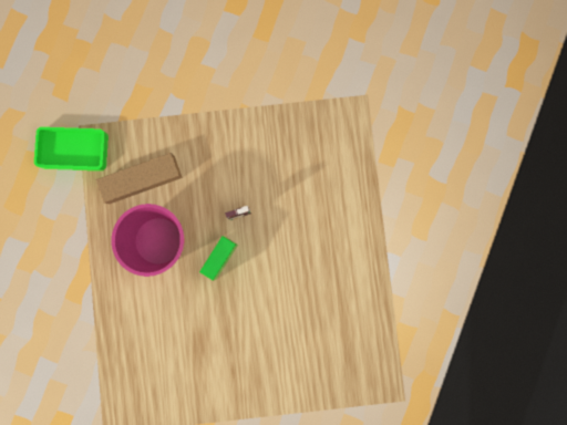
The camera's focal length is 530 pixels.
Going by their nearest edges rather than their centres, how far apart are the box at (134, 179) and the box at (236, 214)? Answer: about 3.3in
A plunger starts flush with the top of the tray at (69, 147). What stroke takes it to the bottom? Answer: about 0.5in
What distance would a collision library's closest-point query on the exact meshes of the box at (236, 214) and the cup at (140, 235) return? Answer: about 2.2in
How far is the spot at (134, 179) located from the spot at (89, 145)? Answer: about 3.5in
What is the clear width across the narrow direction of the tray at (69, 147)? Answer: about 1.9in
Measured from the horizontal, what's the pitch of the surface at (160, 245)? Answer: about 0°
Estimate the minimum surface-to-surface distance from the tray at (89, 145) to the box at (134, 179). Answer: about 0.6in
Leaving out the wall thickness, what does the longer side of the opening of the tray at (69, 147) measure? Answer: about 3.4in
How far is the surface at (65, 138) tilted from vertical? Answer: about 89°
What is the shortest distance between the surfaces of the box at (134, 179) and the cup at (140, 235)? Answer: about 1.3in
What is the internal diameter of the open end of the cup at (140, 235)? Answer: about 3.2in
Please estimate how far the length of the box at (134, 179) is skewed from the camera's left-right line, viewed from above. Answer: about 20°
